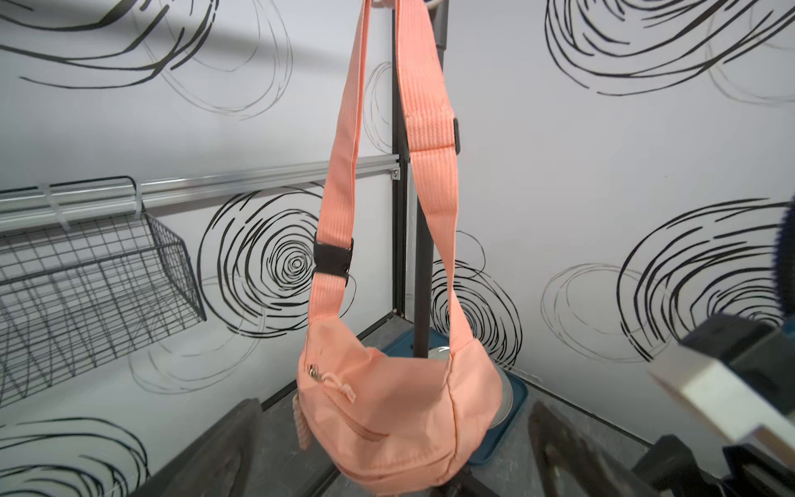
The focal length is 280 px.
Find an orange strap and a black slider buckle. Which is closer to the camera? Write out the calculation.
Orange strap: pixel (429, 114), depth ~ 21.9 cm
Black slider buckle: pixel (332, 257), depth ~ 29.0 cm
Compare the depths: 21.9 < 29.0
Closer to the camera: orange strap
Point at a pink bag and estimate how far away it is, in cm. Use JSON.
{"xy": [398, 442], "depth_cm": 23.9}
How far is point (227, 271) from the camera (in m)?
0.488
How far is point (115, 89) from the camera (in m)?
0.331
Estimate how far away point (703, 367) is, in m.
0.121
